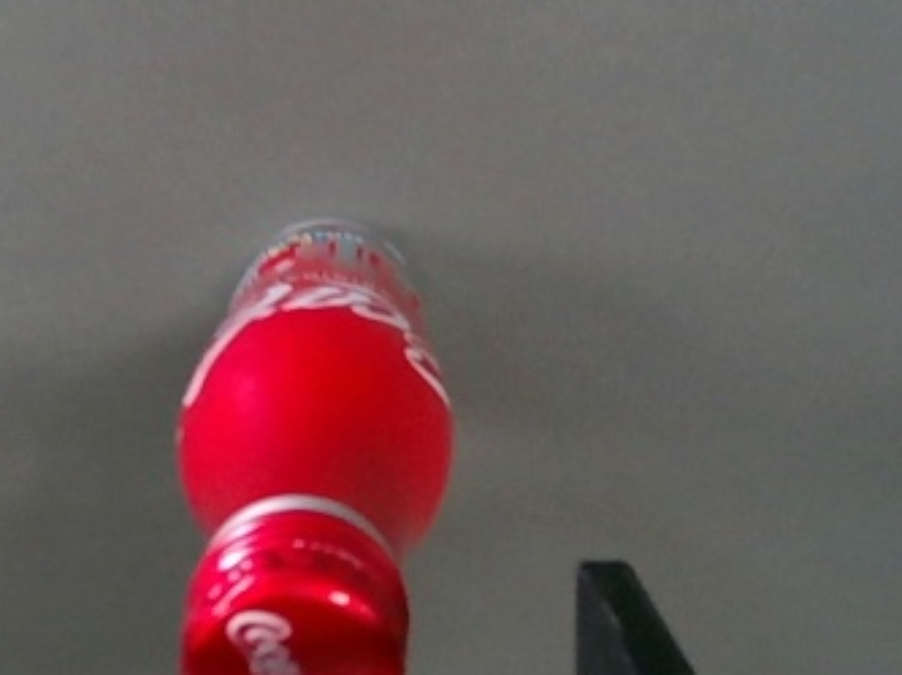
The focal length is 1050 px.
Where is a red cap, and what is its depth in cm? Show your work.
Location: (296, 608)
Edge pixels: (184, 631), (405, 651)
Size in the image = sqrt((405 - 184)^2 + (651 - 631)^2) = 222 px
Real size ≈ 2.9 cm
Distance = focal length * real size / size in the image = 1050 * 2.9 / 222 = 13.7 cm
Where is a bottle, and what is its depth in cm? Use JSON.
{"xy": [315, 418], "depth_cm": 17.8}
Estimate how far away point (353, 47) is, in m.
0.291
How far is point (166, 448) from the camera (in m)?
0.309
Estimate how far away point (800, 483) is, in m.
0.309
